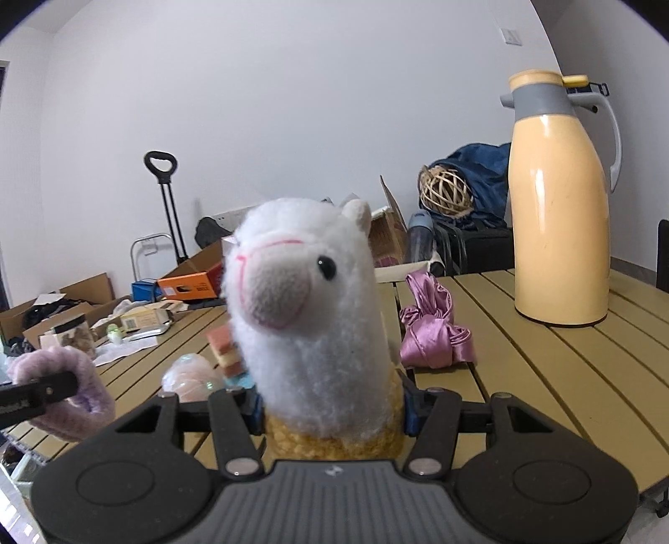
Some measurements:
Depth of the white llama toy from the viewer (centimetres)? (Use can't see it if it's out of view.) Answer: 7.6 centimeters
